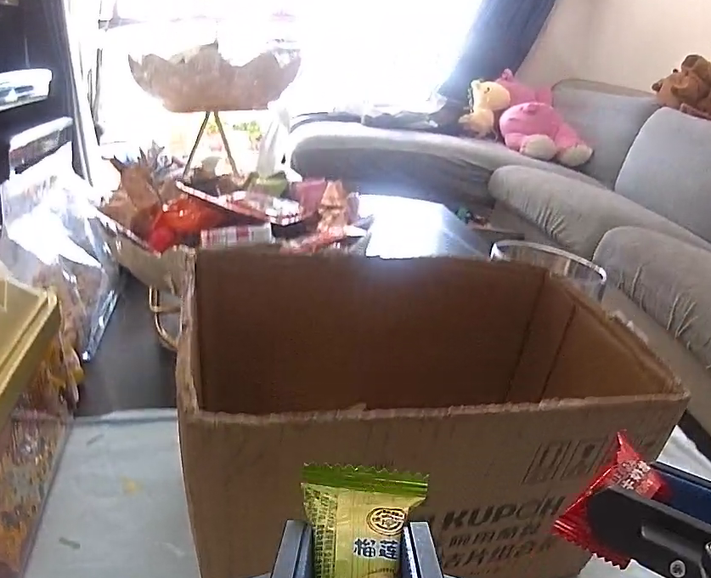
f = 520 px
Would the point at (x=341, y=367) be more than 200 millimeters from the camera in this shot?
Yep
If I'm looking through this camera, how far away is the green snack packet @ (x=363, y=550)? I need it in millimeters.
I'd estimate 106 millimeters.
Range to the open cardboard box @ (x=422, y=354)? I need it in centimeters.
It's roughly 33.8 centimeters from the lens.
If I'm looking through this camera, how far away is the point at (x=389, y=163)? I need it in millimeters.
About 1853 millimeters from the camera.
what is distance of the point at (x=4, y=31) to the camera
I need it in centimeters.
Somewhere near 188.8 centimeters.
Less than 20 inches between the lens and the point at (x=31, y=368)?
Yep
